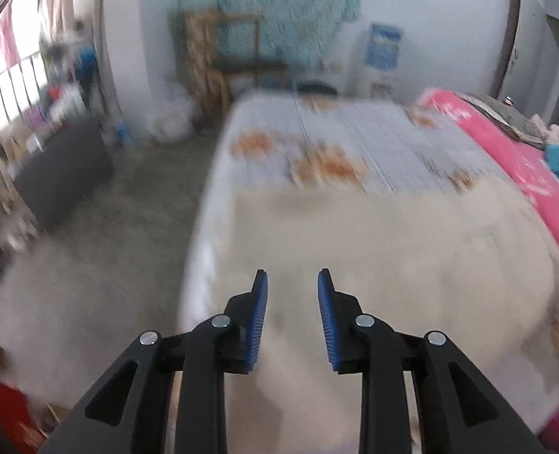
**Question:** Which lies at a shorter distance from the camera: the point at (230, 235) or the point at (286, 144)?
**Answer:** the point at (230, 235)

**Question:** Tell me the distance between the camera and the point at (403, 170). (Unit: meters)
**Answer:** 0.347 meters

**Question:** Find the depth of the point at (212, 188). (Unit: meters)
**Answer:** 0.322 meters

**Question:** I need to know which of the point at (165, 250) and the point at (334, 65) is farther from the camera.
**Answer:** the point at (334, 65)

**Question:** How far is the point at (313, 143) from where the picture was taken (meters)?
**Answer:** 0.386 meters

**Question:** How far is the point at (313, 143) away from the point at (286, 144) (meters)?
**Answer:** 0.045 meters

